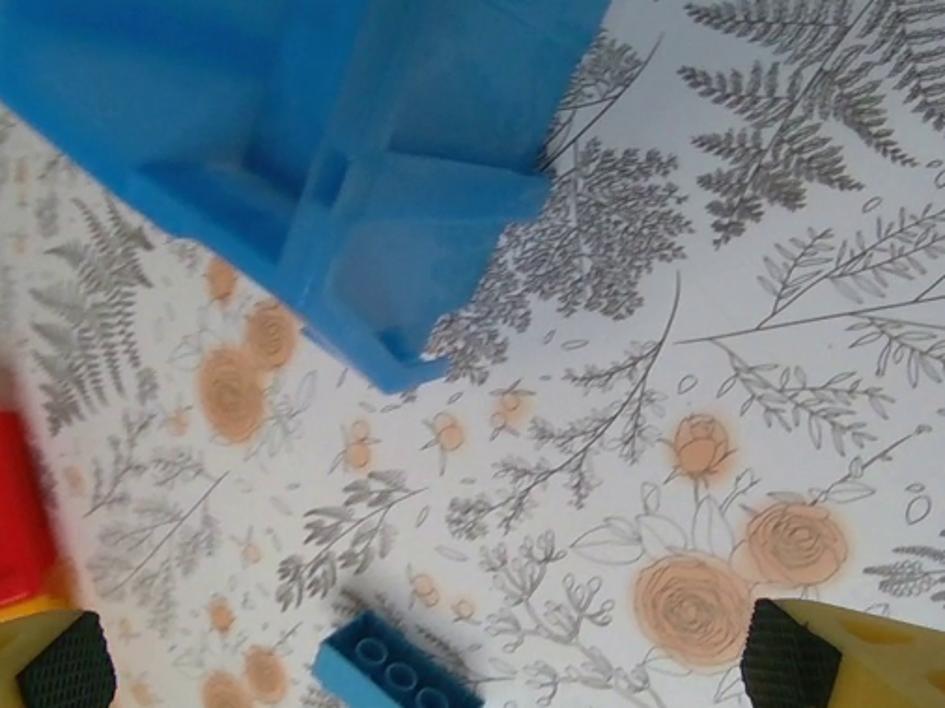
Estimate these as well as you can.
Identify the direction, left or right, in which the blue bin at (185, 56) must move to be horizontally centred in the picture.
Right.

left or right: which way does the blue brick at (398, 692) go to reach the blue bin at (185, 56)?
Left.

Which is it in the photo: is the blue brick at (398, 692) up or down from the blue bin at (185, 56)?
Down.

